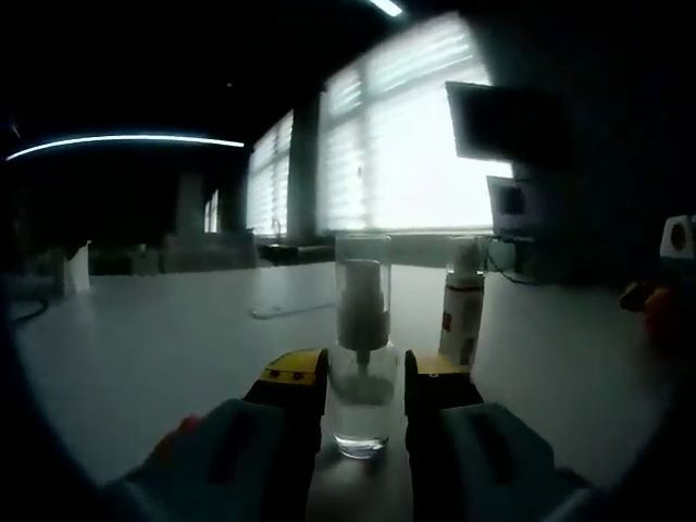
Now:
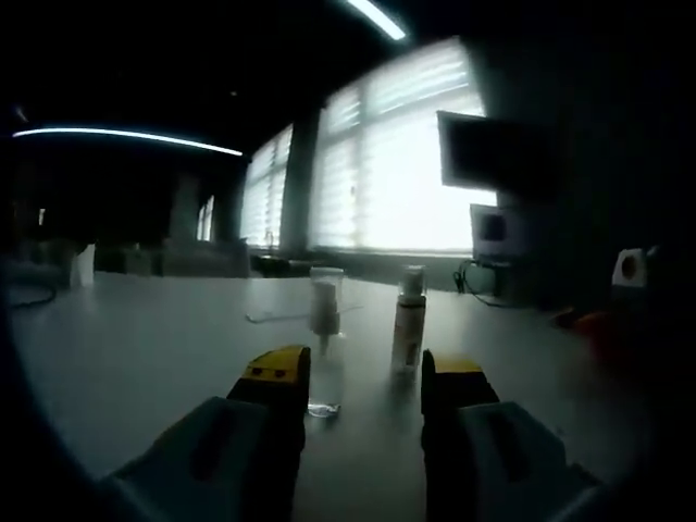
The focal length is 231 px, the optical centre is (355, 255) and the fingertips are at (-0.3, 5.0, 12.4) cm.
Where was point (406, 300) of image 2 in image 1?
[458, 281]
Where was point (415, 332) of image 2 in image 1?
[472, 321]
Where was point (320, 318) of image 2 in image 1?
[354, 316]
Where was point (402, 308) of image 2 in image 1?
[452, 291]
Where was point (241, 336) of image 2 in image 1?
[252, 332]
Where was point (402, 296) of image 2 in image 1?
[449, 274]
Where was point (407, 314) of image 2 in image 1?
[460, 299]
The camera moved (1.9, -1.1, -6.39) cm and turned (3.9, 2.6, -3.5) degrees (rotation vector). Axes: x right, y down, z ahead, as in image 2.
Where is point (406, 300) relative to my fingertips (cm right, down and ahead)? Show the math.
In image 1: (458, 281)
Lens distortion: too large to triangulate
Depth by eye ≈ 23.2 cm
Right of the camera ≈ 5.2 cm
Down from the camera ≈ 4.7 cm
From the fingertips = (right, down, depth) - fingertips = (5.2, 4.7, 23.2) - (-0.3, 5.0, 12.4) = (5.5, -0.3, 10.8) cm
Between the fingers? no
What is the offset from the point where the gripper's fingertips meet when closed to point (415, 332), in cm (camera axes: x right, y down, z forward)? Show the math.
In image 1: (472, 321)
Lens distortion: too large to triangulate
Depth by eye ≈ 22.5 cm
Right of the camera ≈ 6.2 cm
Down from the camera ≈ 8.0 cm
From the fingertips = (right, down, depth) - fingertips = (6.2, 8.0, 22.5) - (-0.3, 5.0, 12.4) = (6.5, 3.0, 10.1) cm
Between the fingers? no
